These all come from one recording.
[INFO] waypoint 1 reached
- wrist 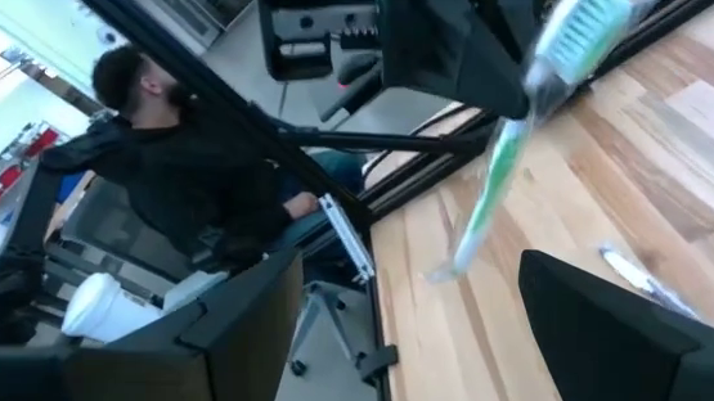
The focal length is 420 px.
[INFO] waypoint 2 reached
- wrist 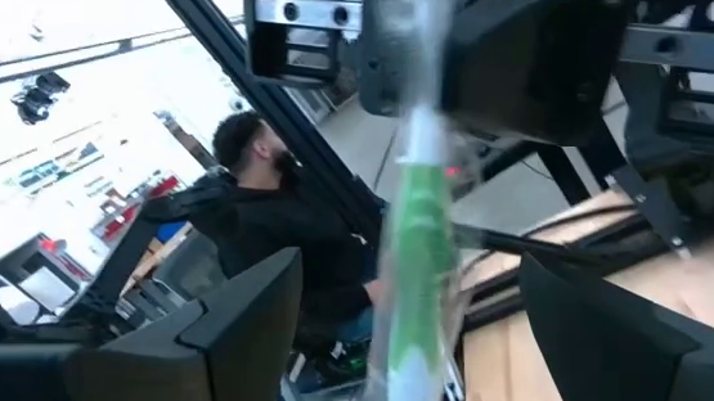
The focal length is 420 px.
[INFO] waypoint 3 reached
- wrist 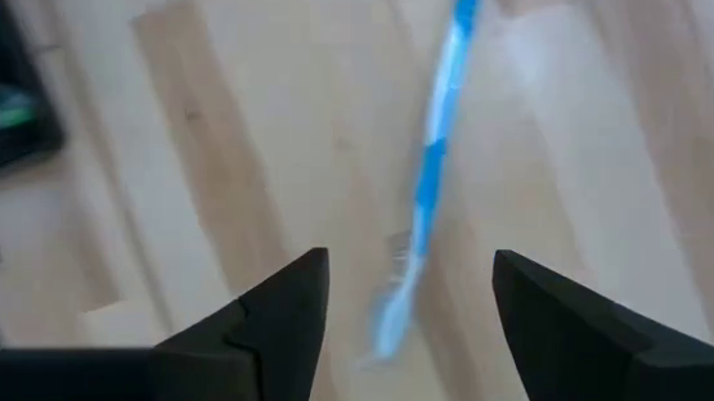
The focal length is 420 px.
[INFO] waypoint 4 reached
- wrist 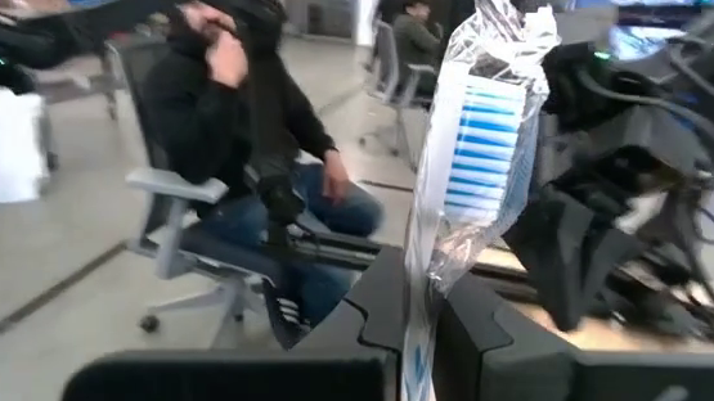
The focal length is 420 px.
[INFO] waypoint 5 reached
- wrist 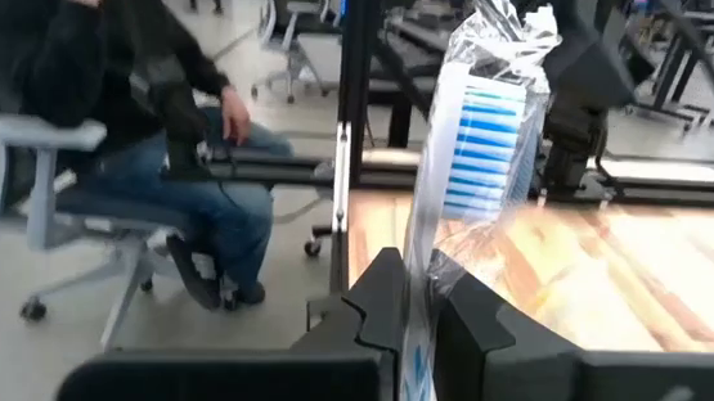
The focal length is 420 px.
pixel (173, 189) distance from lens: 109.3 cm
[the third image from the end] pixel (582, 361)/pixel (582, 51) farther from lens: pixel (582, 51)
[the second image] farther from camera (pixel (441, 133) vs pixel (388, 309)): pixel (388, 309)
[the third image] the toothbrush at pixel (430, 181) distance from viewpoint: 20.4 cm
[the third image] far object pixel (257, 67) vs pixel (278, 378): pixel (257, 67)
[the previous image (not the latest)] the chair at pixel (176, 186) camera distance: 110.6 cm
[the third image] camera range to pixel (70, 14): 22.8 cm
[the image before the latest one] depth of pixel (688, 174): 24.6 cm
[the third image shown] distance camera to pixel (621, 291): 19.8 cm
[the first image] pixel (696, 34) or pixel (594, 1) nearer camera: pixel (594, 1)
